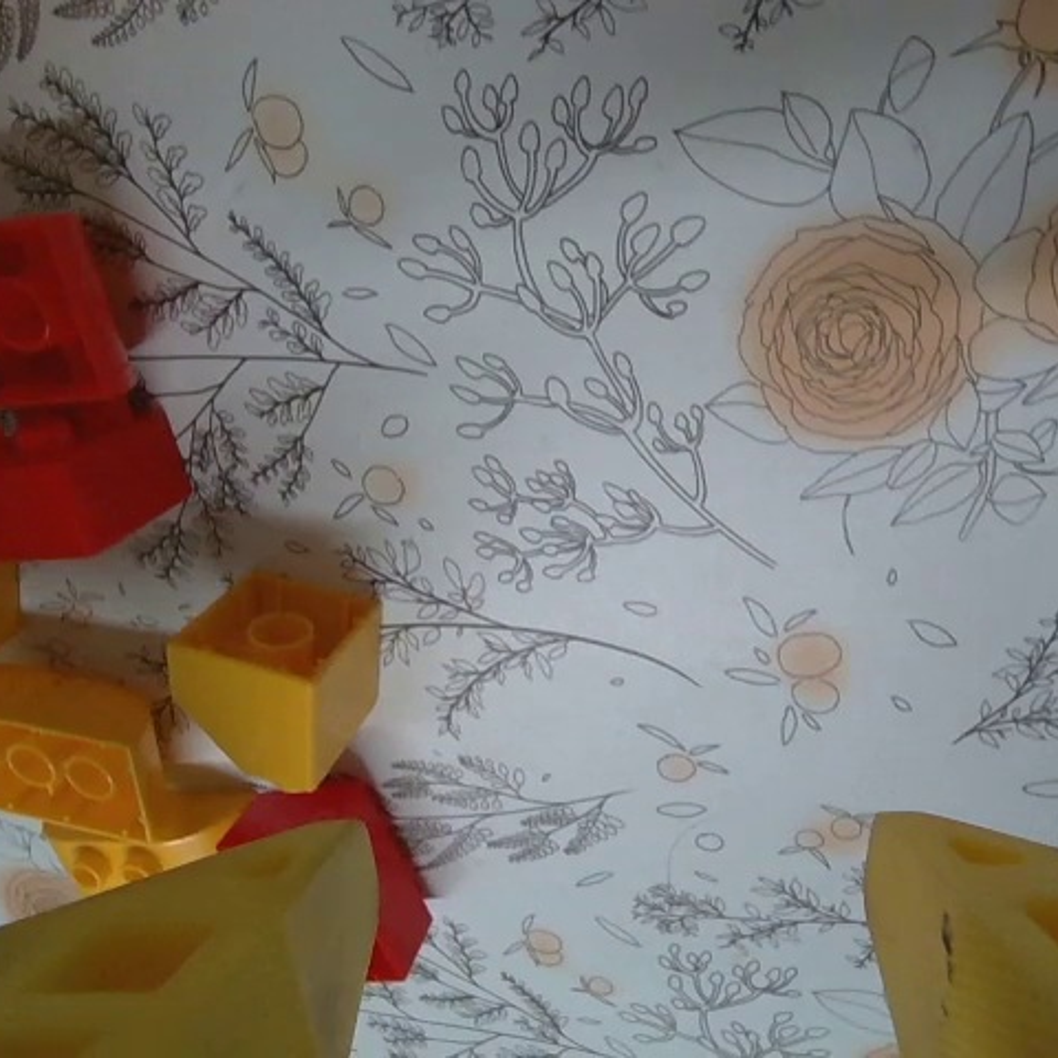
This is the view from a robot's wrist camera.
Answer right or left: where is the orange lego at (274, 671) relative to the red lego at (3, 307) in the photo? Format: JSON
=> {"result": "right"}
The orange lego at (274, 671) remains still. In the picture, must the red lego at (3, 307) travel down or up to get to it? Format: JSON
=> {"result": "down"}
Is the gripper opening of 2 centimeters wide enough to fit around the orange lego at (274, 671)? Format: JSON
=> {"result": false}
